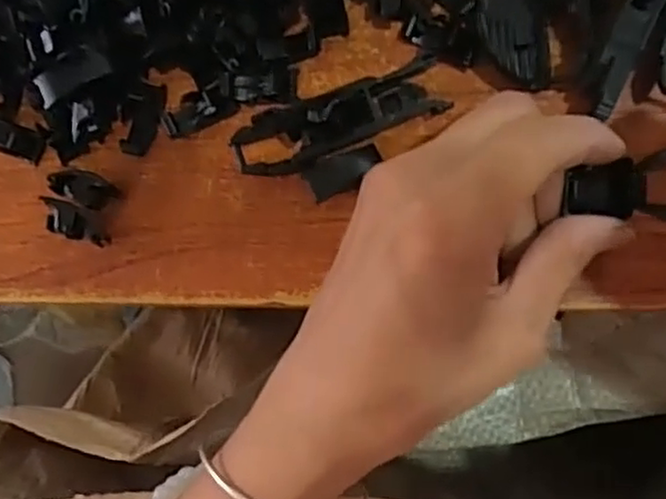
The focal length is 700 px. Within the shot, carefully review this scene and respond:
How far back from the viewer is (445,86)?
0.23m

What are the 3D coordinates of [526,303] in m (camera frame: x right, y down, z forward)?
(0.053, 0.015, 0.189)

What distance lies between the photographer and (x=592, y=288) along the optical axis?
0.743ft

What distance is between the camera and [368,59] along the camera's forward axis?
0.24 m

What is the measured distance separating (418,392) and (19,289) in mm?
165

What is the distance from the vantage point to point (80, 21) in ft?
0.78

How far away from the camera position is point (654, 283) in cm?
22.3

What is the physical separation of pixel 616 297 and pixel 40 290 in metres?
0.21

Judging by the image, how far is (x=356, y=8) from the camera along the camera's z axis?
24.1cm

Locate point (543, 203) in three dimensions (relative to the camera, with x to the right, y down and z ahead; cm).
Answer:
(6.5, -1.4, 21.2)

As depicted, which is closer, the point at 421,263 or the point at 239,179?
the point at 421,263

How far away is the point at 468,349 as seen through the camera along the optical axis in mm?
182

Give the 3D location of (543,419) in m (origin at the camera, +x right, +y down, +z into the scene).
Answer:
(0.102, 0.083, 0.333)

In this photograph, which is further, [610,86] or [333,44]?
[333,44]

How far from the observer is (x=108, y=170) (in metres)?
0.26

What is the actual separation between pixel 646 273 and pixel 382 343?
0.333ft

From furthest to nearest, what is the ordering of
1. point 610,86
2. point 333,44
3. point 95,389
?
point 95,389, point 333,44, point 610,86

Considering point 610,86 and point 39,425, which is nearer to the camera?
point 610,86

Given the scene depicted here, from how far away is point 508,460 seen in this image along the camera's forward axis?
48.3 centimetres

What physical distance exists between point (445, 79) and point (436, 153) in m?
0.06

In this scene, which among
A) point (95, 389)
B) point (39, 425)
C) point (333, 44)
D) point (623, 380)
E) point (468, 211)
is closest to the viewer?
point (468, 211)

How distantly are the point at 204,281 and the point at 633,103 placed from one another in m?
0.16

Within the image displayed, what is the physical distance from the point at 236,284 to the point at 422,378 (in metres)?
0.09
